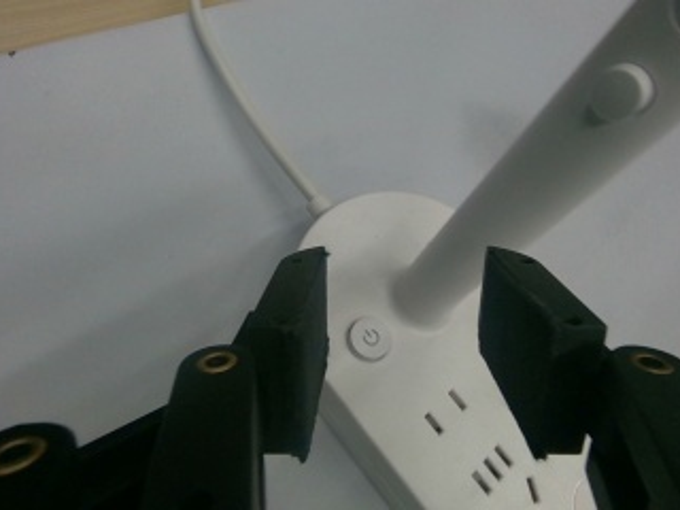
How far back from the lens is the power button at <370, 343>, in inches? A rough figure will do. 6
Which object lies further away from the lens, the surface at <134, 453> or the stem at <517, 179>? stem at <517, 179>
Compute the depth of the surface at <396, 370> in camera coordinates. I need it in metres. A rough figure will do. 0.16
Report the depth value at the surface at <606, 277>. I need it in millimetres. 248
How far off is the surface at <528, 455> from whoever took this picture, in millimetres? 158
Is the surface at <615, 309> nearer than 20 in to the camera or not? Yes
